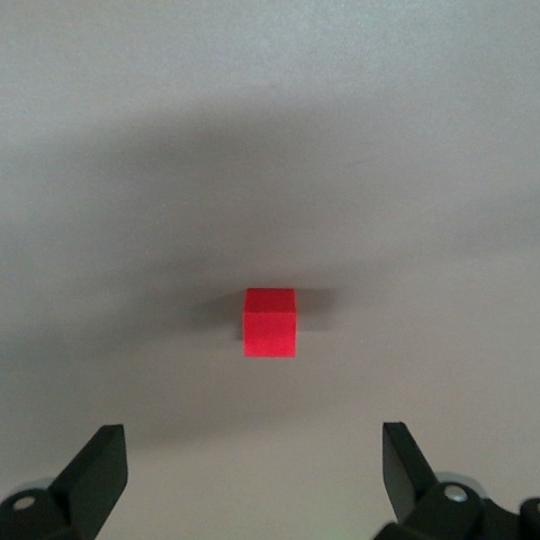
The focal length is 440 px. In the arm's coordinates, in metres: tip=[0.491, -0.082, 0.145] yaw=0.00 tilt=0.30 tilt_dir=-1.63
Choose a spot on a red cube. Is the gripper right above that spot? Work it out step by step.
Red cube: pixel (270, 308)
Going straight down, the gripper lands at: (269, 267)
Offset right in the image: about 0.002 m
Offset up in the image: about -0.017 m
Image right, in the arm's axes = (cos(yaw), sin(yaw)) = (cos(0.00), sin(0.00)) = (1.000, 0.000)
Image up, in the arm's axes = (-sin(yaw), cos(yaw)) = (0.000, 1.000)
Move = offset right * image right + offset up * image up = 0.002 * (1.000, 0.000) + (-0.017) * (0.000, 1.000) = (0.002, -0.017) m
Goal = tip + move = (0.491, -0.082) + (0.002, -0.017) = (0.493, -0.099) m
Distance to move = sqrt(0.002^2 + (-0.017)^2) = 0.017 m
Lined up (within 0.02 m)? 0.017 < 0.02, so yes
